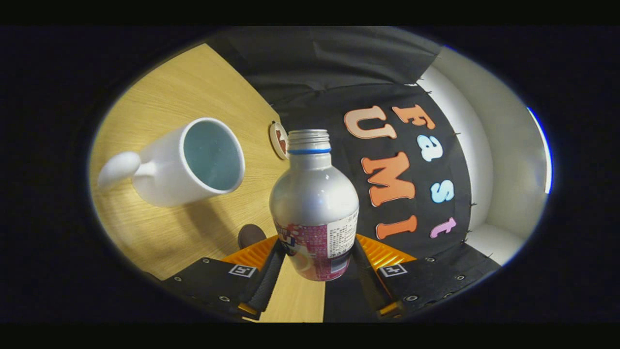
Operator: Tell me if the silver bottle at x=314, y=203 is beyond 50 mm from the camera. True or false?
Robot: True
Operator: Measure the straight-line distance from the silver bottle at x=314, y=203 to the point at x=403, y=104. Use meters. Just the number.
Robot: 1.027
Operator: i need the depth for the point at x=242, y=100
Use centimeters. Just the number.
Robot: 41.1
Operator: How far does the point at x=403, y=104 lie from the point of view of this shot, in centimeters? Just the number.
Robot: 76.0
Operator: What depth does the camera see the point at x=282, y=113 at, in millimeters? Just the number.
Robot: 847
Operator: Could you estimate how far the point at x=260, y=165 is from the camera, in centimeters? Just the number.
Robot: 46.7
